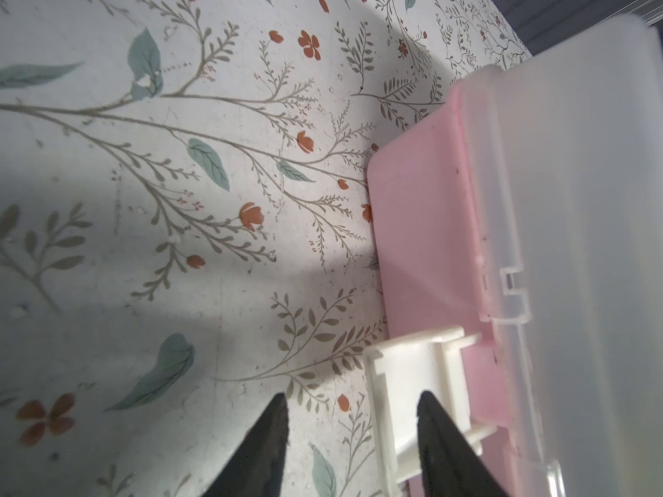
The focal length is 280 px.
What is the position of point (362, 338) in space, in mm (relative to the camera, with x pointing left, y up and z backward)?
(-19, -49, -163)

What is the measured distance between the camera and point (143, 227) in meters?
0.109

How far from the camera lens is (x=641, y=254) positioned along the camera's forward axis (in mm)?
84

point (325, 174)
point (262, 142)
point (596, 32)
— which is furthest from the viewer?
point (325, 174)

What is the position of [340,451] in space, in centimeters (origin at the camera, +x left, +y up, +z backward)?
(-0.5, -9.7, -14.2)

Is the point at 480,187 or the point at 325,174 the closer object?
the point at 480,187

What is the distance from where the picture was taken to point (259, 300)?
0.130 meters

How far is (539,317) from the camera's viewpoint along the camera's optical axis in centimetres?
10.3

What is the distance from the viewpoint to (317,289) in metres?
0.149

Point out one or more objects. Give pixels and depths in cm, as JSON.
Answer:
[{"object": "white latch", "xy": [414, 378], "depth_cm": 11.3}]

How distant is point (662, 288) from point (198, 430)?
6.56 inches

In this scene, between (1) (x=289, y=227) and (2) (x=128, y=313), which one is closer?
(2) (x=128, y=313)

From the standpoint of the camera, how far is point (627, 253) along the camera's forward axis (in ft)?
0.282

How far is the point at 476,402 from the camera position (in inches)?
4.70

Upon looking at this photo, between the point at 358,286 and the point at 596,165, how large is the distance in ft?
0.388

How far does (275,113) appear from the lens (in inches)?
5.89

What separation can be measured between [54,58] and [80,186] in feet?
0.135

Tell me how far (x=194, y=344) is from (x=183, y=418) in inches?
0.95
